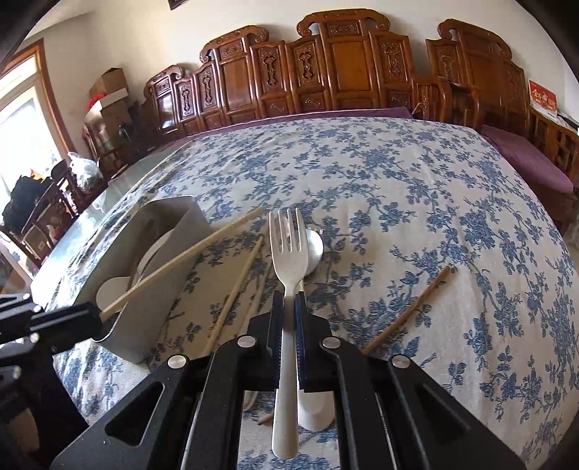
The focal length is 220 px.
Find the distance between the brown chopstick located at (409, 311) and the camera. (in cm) The brown chopstick located at (409, 311) sits about 15.5 cm away.
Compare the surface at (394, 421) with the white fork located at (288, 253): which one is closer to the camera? Looks like the surface at (394, 421).
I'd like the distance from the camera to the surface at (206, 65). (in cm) The depth is 108.7 cm.
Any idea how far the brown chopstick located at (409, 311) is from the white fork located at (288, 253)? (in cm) Somewhere around 10.9 cm.
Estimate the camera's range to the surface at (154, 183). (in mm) I'd say 509 mm.
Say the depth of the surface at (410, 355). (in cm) It's about 13.3 cm away.
